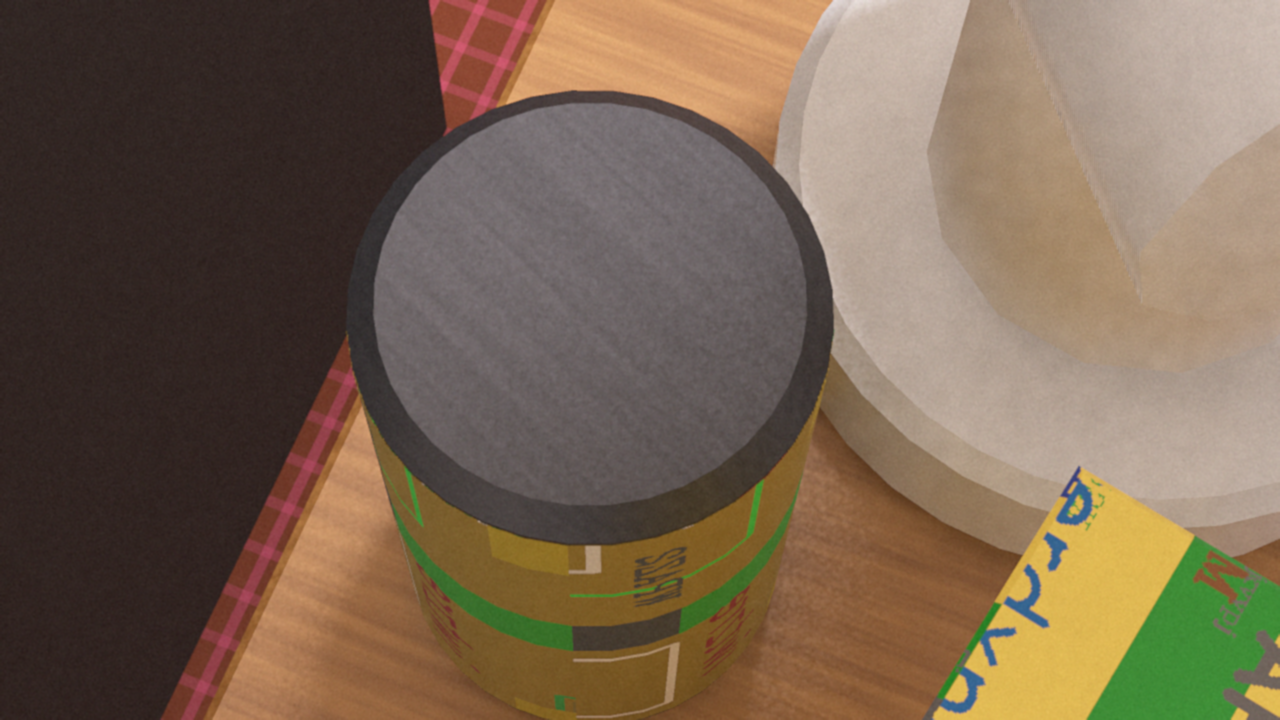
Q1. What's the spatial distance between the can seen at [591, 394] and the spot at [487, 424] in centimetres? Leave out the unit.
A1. 1.4

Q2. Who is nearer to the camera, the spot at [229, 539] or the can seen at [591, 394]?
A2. can seen at [591, 394]

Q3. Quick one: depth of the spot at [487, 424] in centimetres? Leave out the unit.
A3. 32.0

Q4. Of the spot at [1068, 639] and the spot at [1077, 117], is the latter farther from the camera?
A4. Yep

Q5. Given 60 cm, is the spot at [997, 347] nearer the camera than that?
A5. Yep

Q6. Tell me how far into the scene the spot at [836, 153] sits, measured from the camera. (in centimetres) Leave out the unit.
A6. 43.0

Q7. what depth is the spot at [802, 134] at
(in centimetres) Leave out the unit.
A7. 43.2

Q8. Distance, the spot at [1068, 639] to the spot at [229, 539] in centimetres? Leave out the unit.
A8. 102.2

